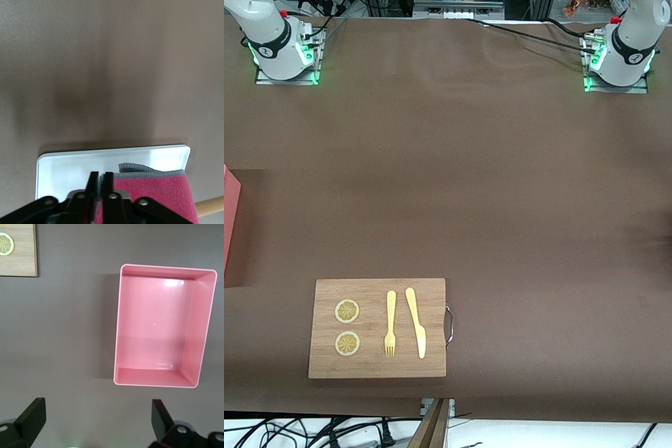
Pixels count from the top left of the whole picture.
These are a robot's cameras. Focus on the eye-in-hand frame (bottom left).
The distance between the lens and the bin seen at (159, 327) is 57.2 cm.
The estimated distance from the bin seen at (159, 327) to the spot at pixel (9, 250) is 50.0 cm.
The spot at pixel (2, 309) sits 55.8 cm from the camera.
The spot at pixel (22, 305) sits 55.6 cm from the camera.
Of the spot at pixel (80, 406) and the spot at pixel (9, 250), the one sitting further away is the spot at pixel (80, 406).
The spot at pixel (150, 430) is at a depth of 65.4 cm.
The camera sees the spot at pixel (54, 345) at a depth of 58.4 cm.
